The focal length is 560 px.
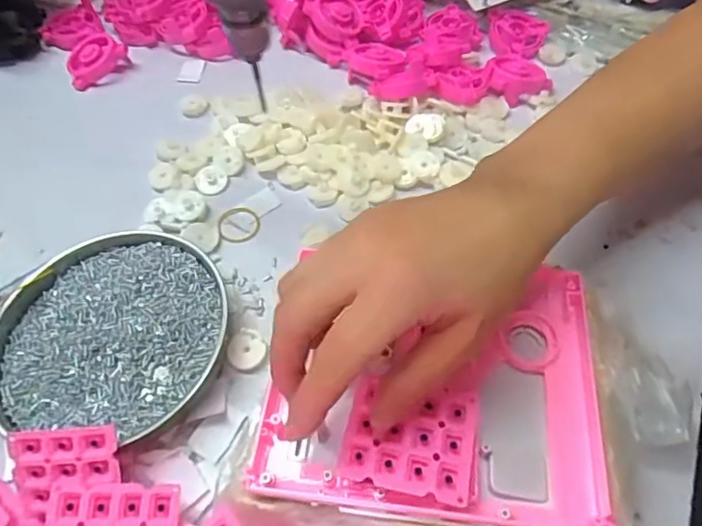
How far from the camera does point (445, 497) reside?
0.26 meters

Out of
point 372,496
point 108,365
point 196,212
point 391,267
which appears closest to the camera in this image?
point 391,267

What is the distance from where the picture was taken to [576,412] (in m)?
0.29

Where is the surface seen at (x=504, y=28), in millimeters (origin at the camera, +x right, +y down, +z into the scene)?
(138, -211, 478)

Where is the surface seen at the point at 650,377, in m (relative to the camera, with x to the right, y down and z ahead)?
(0.155, 0.058, 0.293)

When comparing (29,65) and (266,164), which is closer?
(266,164)

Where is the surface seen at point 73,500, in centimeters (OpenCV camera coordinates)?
(-13.1, 11.1, 28.1)

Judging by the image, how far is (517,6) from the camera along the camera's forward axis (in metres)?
0.48

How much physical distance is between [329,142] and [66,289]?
0.668 ft

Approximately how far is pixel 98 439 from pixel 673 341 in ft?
1.06

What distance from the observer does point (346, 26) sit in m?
0.47

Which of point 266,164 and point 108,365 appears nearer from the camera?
point 108,365

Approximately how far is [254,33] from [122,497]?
0.757 feet

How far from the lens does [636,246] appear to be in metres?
0.37

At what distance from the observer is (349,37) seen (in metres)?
0.47

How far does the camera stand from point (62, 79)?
1.602 ft

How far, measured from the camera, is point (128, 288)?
1.165 ft

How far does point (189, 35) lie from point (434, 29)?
22.2 centimetres

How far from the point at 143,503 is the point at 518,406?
190mm

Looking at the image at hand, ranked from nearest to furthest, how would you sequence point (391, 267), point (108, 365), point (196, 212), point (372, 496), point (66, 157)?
point (391, 267) < point (372, 496) < point (108, 365) < point (196, 212) < point (66, 157)

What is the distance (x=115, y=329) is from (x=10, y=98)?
277mm

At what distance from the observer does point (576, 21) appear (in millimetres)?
484

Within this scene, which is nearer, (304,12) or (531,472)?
(531,472)
